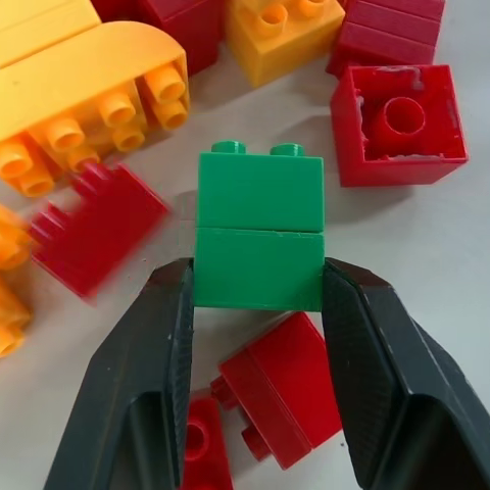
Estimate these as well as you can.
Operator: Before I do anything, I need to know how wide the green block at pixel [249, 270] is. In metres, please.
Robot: 0.02 metres.
